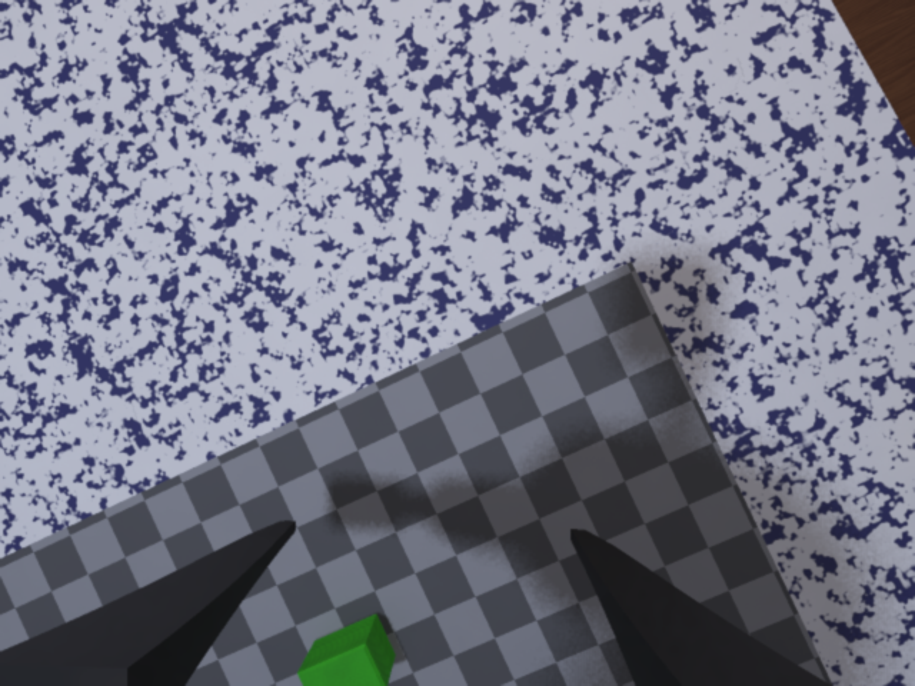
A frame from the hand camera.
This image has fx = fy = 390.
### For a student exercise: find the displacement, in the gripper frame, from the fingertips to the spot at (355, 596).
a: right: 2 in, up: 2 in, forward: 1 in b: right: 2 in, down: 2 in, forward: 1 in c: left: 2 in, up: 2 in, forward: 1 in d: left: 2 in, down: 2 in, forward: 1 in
d

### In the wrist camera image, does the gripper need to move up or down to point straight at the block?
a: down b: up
a

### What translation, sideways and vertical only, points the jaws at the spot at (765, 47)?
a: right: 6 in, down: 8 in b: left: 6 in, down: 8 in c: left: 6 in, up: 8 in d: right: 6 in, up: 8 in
d

